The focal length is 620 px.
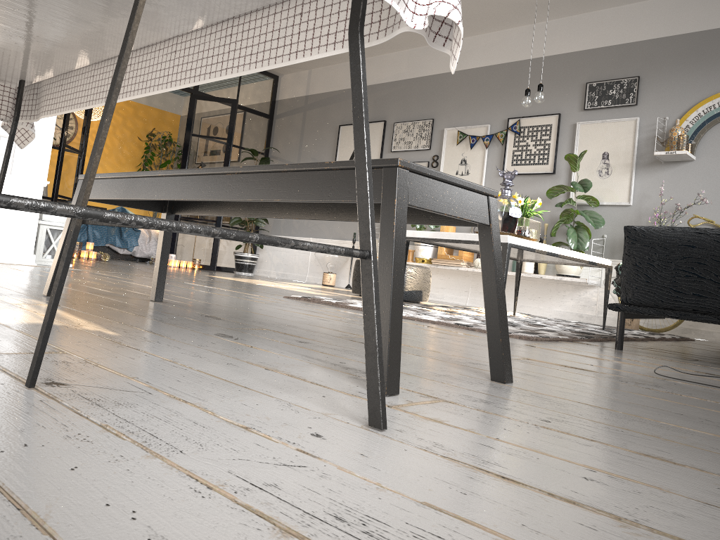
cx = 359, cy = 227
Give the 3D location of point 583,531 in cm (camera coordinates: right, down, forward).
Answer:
(21, 29, 59)

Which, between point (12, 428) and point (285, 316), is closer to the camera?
point (12, 428)

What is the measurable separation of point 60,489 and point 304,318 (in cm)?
206

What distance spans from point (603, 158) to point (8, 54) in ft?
16.9

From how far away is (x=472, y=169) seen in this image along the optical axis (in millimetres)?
6757

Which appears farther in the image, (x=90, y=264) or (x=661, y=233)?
(x=90, y=264)

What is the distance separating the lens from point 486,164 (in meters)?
6.66

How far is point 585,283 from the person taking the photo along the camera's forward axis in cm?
576

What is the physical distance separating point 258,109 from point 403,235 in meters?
8.23

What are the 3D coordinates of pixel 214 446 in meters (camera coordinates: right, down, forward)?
(-0.17, 0.26, 0.73)

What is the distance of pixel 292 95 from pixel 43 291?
7.15 m

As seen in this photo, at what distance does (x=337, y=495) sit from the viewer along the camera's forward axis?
2.01ft

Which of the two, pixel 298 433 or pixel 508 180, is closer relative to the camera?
pixel 298 433

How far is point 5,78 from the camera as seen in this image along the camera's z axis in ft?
7.05

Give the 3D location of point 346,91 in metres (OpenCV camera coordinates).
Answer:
(-0.17, -1.81, 8.30)

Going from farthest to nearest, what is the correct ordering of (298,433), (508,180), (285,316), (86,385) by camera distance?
1. (508,180)
2. (285,316)
3. (86,385)
4. (298,433)

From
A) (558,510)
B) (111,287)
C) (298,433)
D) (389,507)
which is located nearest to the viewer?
(389,507)

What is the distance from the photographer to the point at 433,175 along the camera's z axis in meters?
1.33

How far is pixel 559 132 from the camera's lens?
20.1ft

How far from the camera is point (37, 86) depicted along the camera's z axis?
7.18ft

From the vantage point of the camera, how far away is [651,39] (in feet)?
18.5

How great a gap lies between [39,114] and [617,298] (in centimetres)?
441

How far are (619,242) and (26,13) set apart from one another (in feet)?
17.1
